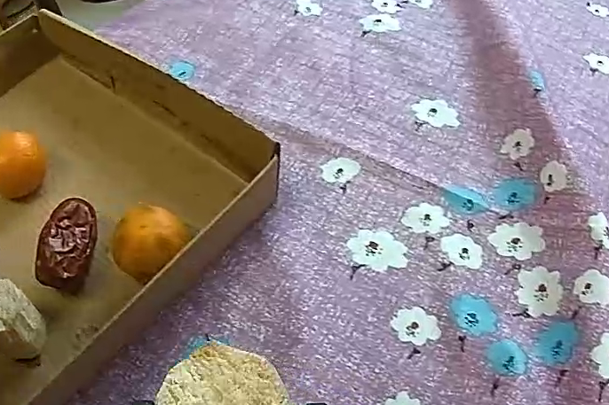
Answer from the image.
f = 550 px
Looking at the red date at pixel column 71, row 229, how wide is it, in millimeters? 26 mm.
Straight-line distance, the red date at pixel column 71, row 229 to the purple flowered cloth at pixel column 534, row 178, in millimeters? 227 mm.
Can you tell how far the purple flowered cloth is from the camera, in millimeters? 239 mm.
